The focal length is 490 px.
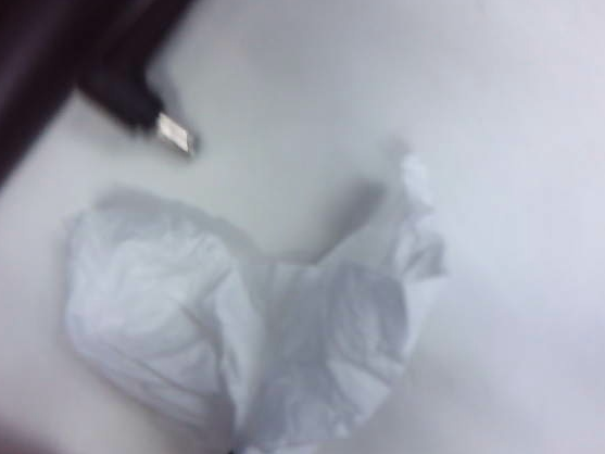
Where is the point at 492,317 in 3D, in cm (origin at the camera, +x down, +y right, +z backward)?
(1.9, 4.1, -10.5)

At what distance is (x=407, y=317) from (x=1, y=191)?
0.098 metres

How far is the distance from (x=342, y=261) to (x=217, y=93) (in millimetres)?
46

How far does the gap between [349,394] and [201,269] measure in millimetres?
42

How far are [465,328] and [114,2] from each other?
0.101m

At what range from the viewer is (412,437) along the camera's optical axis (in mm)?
109

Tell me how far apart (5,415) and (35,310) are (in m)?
0.028

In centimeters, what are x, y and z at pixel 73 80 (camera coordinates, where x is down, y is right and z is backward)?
(-3.1, -4.9, -10.9)

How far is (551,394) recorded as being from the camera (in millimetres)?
105

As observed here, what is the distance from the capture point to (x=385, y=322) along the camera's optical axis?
0.335 feet

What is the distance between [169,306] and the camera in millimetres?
112

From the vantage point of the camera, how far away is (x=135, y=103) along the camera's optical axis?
0.105 m

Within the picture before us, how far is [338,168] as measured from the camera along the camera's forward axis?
0.107 metres

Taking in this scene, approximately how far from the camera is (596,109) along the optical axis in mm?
100

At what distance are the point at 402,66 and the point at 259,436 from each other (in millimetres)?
80

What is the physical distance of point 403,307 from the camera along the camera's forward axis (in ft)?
0.332

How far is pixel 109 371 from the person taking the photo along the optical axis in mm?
113

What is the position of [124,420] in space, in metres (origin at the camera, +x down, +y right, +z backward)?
(0.046, -0.042, -0.117)
